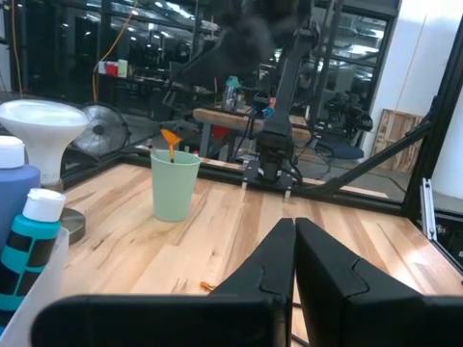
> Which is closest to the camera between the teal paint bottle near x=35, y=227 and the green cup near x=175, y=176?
The teal paint bottle
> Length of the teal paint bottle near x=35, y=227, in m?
~0.102 m
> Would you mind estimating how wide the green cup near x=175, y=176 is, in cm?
~6.6 cm
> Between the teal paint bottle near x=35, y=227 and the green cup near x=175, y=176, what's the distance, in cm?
~24.9 cm
